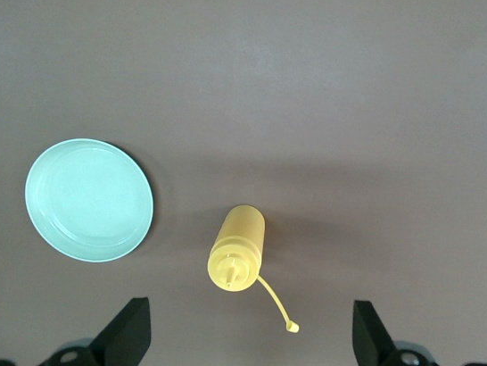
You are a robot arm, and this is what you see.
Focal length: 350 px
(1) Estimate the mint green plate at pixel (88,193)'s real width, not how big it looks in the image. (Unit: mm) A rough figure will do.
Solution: Roughly 198 millimeters.
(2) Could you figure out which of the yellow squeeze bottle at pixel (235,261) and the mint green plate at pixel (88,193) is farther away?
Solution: The mint green plate.
